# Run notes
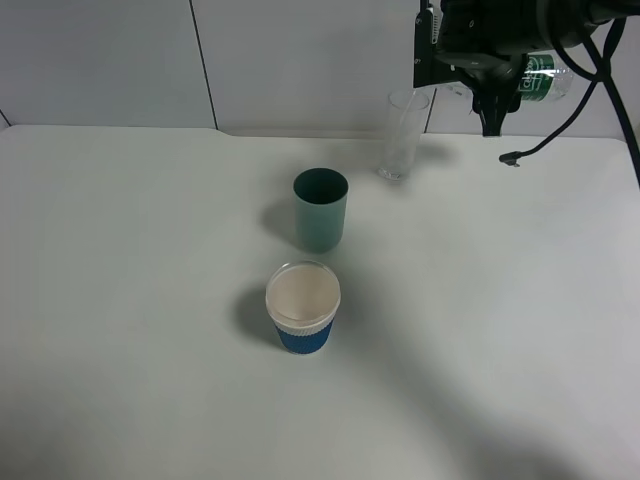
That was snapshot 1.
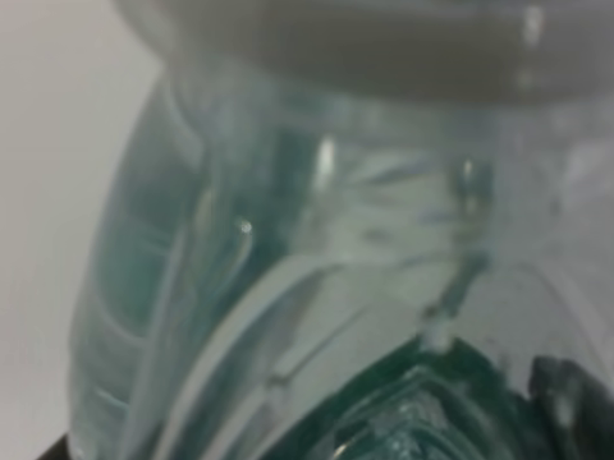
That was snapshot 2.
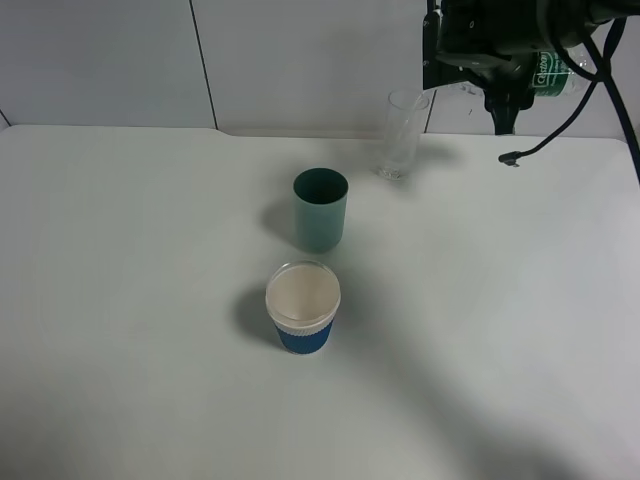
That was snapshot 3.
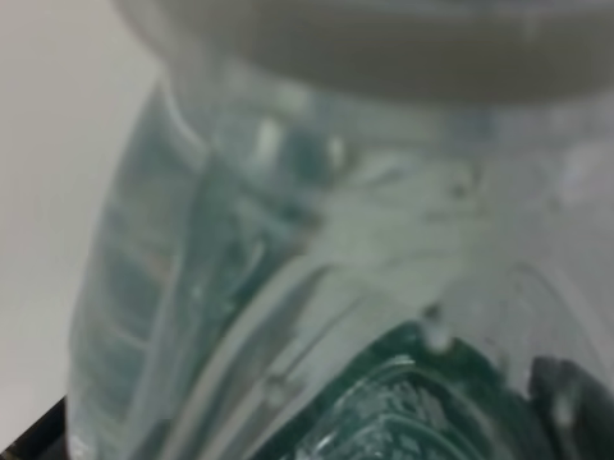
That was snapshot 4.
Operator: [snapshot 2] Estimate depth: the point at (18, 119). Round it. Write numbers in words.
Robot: twenty-four centimetres
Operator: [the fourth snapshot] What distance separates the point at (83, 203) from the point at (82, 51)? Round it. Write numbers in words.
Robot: seven centimetres
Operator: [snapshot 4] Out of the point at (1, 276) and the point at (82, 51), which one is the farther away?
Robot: the point at (1, 276)
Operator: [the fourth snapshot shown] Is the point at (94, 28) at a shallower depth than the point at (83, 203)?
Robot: yes
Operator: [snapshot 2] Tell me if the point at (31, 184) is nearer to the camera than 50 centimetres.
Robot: yes
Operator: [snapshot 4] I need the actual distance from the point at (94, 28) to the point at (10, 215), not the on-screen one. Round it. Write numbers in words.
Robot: seven centimetres
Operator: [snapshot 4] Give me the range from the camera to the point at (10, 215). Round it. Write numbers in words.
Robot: twenty-eight centimetres
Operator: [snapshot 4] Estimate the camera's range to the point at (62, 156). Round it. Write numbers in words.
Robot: twenty-eight centimetres
